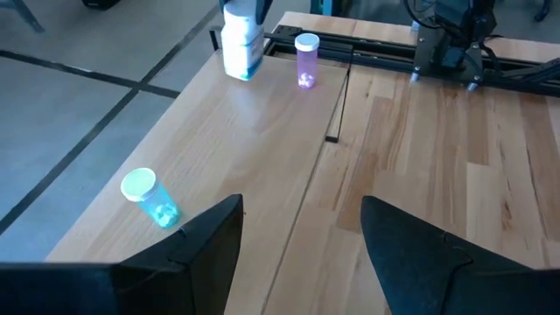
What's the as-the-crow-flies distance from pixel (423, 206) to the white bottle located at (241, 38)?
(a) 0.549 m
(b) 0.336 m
(b) 0.336 m
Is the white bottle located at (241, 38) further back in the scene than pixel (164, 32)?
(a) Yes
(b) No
(b) No
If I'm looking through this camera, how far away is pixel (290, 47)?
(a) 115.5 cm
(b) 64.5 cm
(b) 64.5 cm
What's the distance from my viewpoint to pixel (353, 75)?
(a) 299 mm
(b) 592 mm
(b) 592 mm
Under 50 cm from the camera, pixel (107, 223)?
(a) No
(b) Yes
(b) Yes
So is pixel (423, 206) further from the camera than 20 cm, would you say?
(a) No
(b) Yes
(b) Yes
